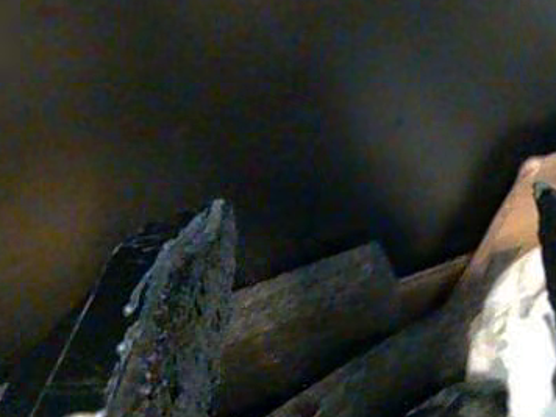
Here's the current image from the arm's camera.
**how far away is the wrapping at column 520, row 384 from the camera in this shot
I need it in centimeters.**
About 31.1 cm.

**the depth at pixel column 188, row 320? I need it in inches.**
About 3.4 in.

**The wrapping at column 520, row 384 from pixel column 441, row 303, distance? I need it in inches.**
About 2.4 in.

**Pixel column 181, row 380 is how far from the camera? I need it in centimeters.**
About 8.3 cm.

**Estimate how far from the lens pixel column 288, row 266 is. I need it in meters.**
About 0.305 m.

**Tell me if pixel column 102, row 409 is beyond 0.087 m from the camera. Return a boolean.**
False

